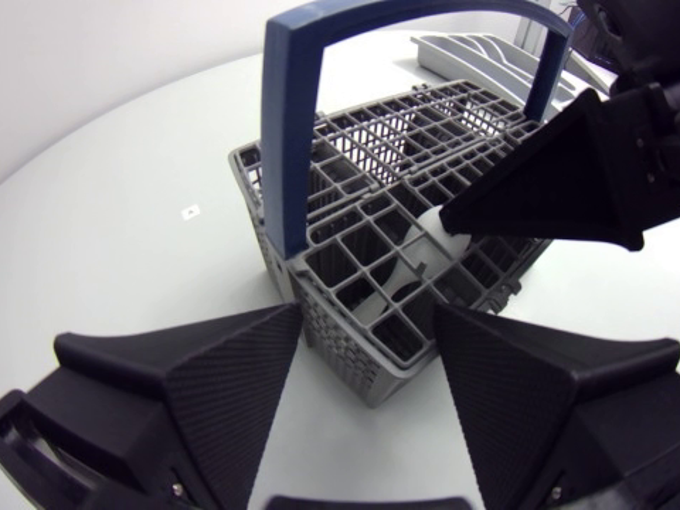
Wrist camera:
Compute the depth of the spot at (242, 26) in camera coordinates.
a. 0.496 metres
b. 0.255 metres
a
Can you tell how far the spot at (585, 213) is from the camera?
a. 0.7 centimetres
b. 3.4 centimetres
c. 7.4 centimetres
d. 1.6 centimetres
c
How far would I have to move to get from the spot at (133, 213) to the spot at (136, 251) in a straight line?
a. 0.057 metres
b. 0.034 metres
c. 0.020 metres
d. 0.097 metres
a
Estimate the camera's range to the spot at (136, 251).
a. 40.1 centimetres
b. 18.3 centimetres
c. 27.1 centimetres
c
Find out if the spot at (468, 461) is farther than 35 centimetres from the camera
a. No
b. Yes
a
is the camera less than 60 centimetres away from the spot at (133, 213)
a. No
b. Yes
b
